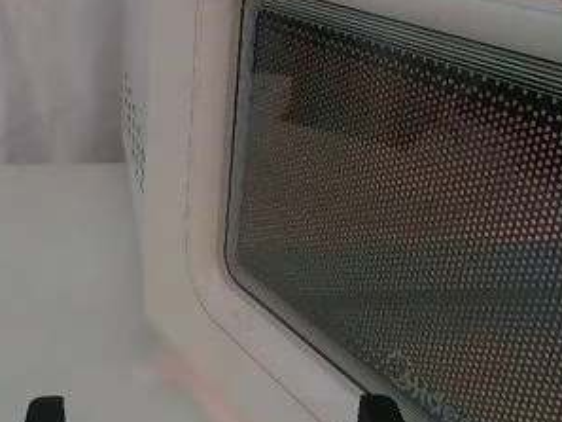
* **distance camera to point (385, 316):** 25 centimeters.
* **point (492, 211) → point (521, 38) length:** 5 centimeters.
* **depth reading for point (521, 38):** 19 centimeters.
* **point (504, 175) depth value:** 21 centimeters.
